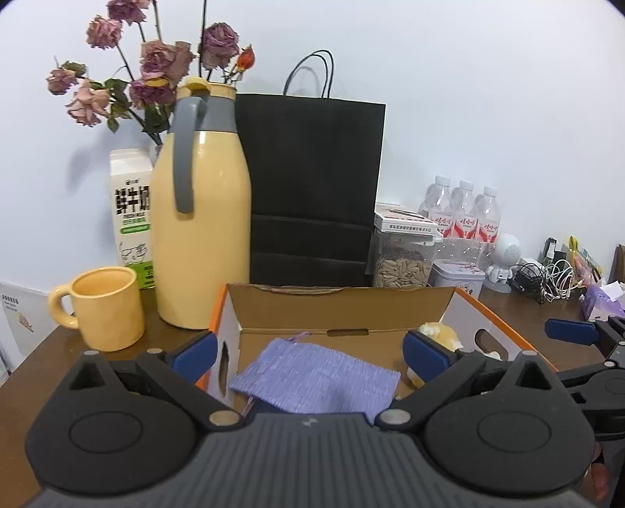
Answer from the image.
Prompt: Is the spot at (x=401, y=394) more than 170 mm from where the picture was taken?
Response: yes

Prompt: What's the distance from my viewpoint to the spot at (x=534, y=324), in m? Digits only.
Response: 0.429

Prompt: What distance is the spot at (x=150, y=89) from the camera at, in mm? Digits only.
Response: 303

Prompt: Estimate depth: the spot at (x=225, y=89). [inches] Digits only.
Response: 11.7

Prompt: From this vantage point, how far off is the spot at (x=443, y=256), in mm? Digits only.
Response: 558

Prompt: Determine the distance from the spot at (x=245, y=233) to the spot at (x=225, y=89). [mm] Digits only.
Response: 186

